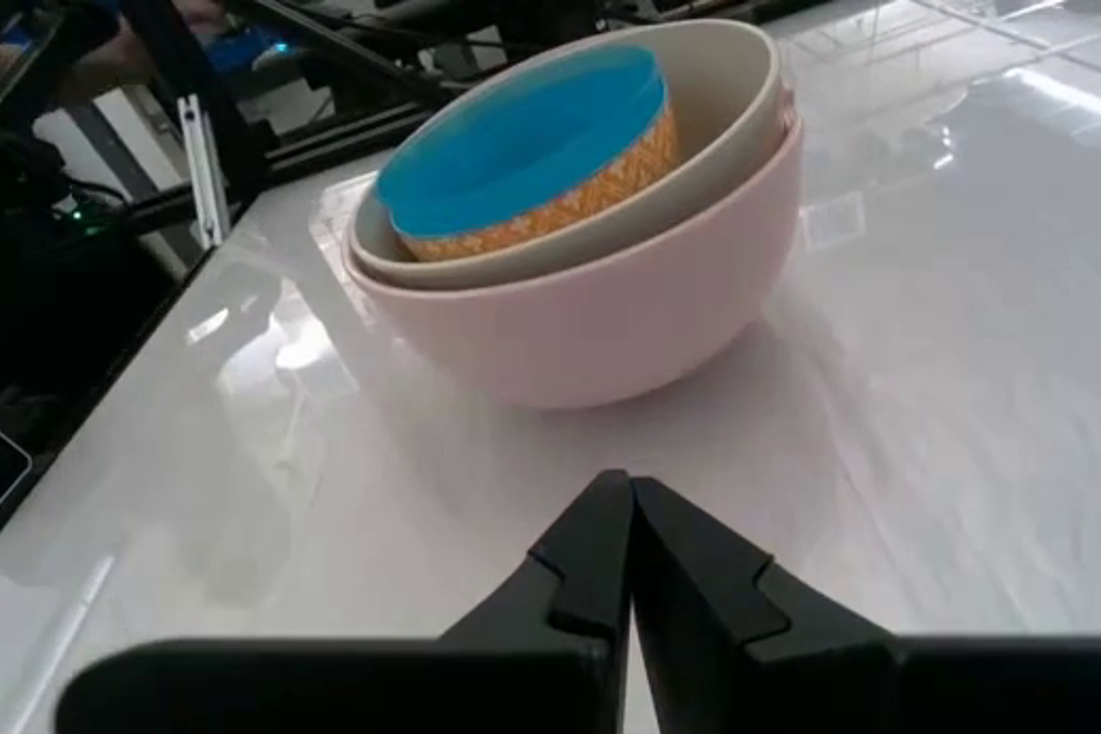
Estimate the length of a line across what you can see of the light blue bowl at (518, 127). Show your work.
Physical size ≈ 10.9 cm
Opposite edges: (391, 215), (667, 96)
Apparent size = √((667 − 391)² + (215 − 96)²) = 301 px
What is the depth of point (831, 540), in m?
0.220
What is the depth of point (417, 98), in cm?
71.0
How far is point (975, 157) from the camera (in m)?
0.377
